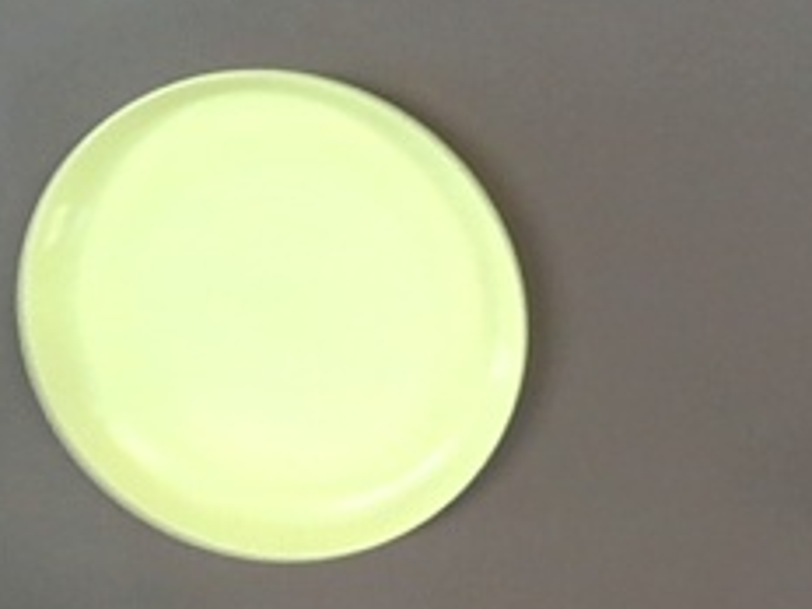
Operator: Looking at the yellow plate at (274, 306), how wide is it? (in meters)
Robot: 0.186
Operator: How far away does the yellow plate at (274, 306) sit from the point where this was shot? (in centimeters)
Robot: 51.0
